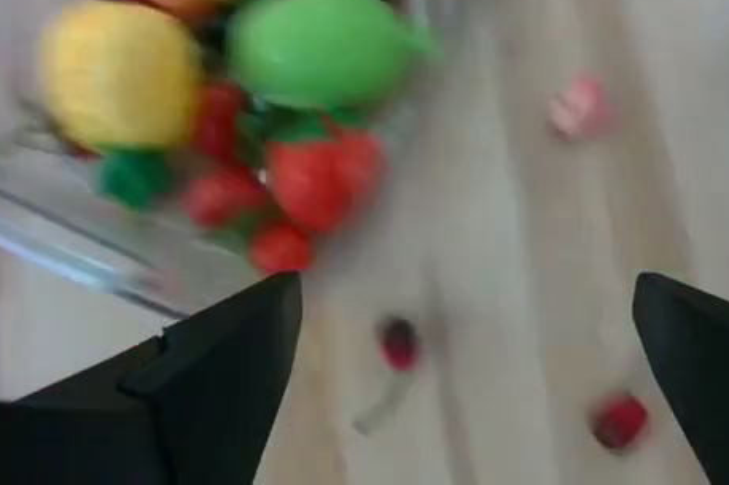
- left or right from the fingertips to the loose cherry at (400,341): Left
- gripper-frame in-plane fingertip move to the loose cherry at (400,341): Left 20 mm; down 70 mm
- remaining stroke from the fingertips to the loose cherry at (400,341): 84 mm
